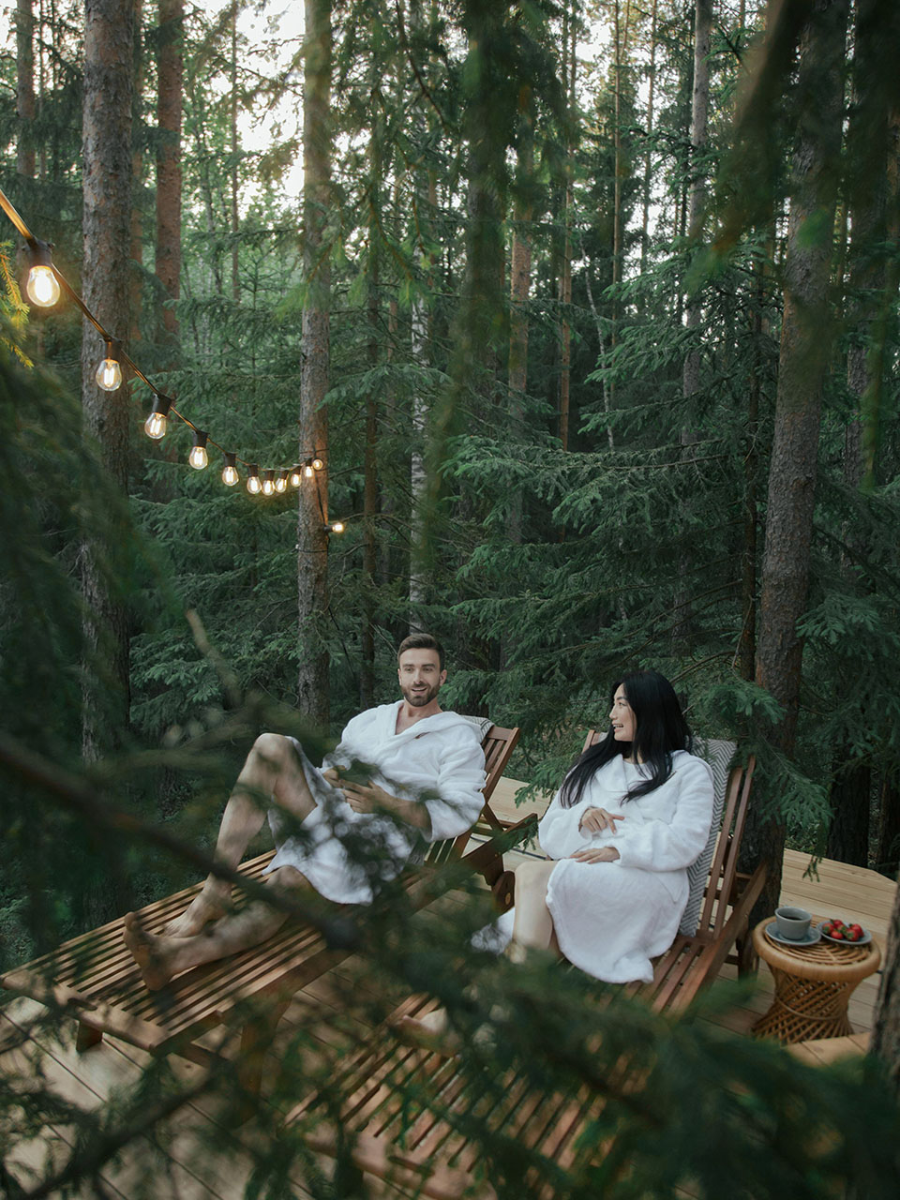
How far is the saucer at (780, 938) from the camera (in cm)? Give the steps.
Opposite edges: (766, 932), (820, 939)
True size ≈ 19.4 cm
Size in pixels = √((820 − 766)² + (939 − 932)²) = 54 px
Focal length ≈ 810 px
Distance from the camera = focal length × true size ÷ size in pixels = 810 × 19.4 ÷ 54 = 291.0 cm
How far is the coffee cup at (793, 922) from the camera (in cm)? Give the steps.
Opposite edges: (775, 924), (811, 924)
True size ≈ 12.6 cm
Size in pixels = 811 − 775 = 36 px
Distance from the camera = focal length × true size ÷ size in pixels = 810 × 12.6 ÷ 36 = 283.5 cm
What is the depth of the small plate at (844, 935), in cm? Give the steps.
Opposite edges: (816, 927), (872, 939)
True size ≈ 20.1 cm
Size in pixels = √((872 − 816)² + (939 − 927)²) = 57 px
Distance from the camera = focal length × true size ÷ size in pixels = 810 × 20.1 ÷ 57 = 285.6 cm
